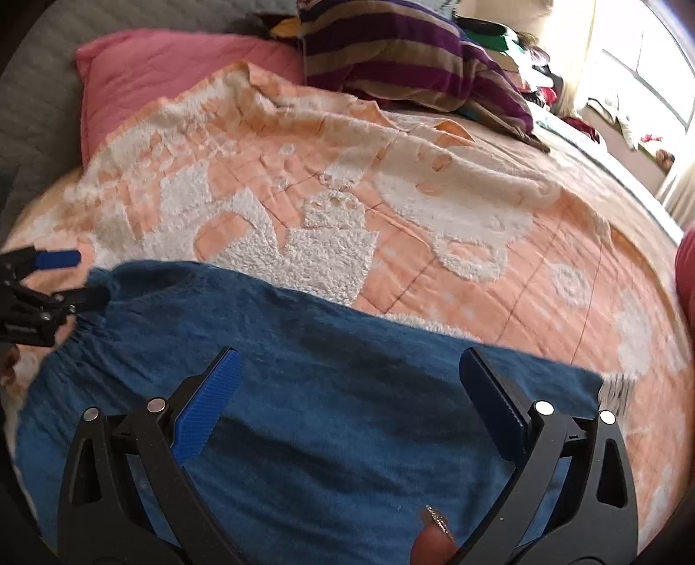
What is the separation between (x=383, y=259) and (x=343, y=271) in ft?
0.117

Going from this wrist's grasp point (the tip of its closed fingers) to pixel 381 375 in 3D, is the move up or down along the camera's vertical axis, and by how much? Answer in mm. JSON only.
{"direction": "down", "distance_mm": 20}

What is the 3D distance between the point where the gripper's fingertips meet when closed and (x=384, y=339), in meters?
0.037

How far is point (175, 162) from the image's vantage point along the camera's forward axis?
0.293 meters

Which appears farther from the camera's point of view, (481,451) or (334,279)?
(334,279)

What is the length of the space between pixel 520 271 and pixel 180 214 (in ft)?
1.125

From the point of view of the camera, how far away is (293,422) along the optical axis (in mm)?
124

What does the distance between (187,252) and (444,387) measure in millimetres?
226

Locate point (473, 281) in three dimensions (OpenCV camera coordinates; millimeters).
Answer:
(106, 4, 206)

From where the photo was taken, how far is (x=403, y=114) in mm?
395

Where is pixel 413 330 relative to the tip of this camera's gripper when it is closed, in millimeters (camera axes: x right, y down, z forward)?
(43, -1, 42)

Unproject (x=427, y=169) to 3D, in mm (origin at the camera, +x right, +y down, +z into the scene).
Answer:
(94, -126, 284)

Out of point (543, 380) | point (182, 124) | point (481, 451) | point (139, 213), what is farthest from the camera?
point (182, 124)

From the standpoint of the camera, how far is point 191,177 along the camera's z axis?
0.894ft

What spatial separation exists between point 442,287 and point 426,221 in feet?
0.249

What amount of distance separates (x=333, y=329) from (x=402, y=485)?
4.06 inches

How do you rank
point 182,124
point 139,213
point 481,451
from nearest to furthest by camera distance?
point 481,451 → point 139,213 → point 182,124

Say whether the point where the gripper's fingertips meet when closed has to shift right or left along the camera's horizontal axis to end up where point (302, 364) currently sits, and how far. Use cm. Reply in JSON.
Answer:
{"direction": "left", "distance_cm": 2.7}

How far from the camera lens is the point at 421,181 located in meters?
0.283

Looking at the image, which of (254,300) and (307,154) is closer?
(254,300)

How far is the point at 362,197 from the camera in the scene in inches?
10.34

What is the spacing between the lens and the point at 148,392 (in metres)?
0.114

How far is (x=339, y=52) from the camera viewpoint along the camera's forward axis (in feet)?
1.120

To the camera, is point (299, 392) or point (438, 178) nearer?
point (299, 392)

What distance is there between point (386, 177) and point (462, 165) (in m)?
0.094

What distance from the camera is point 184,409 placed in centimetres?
6.3

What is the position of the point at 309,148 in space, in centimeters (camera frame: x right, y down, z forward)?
(-4.8, -16.5, 31.2)
